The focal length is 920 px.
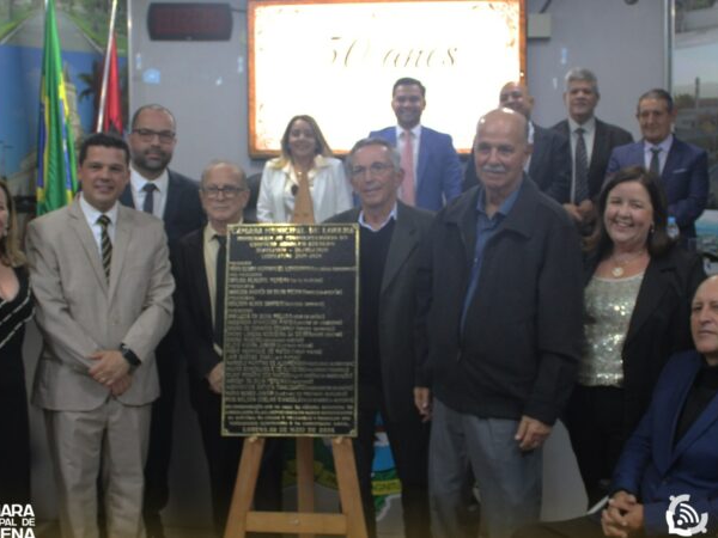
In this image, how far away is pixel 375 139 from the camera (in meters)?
3.51

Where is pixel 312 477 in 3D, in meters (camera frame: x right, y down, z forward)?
(-0.17, 0.76, 3.36)

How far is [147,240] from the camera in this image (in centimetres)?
348

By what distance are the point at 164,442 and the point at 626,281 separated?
192cm

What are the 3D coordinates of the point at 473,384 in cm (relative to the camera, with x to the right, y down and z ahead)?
(37, 38, 302)

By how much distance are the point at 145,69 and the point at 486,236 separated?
4386 millimetres

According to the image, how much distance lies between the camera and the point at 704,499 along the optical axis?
2.64 metres

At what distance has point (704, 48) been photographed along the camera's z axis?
20.7ft

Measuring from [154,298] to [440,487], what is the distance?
1.26 meters

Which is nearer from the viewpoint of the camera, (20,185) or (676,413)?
(676,413)

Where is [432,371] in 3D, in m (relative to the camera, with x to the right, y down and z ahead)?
(0.25, 0.35, 3.21)

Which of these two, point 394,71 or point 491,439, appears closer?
point 491,439

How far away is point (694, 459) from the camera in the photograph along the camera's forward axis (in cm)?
268

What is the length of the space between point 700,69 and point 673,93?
0.23 metres

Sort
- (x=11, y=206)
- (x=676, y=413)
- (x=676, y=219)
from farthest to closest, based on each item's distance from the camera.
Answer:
(x=676, y=219) → (x=11, y=206) → (x=676, y=413)

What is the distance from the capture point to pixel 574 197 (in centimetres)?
485

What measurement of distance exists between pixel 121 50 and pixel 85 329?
3852 millimetres

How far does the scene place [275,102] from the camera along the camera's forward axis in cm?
671

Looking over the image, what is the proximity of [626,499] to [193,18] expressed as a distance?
16.6 ft

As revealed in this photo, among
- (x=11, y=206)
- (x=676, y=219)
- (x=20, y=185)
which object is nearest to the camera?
(x=11, y=206)

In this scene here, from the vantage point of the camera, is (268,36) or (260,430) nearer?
(260,430)

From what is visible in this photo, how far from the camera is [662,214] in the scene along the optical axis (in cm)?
316

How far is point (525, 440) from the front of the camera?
9.65 feet
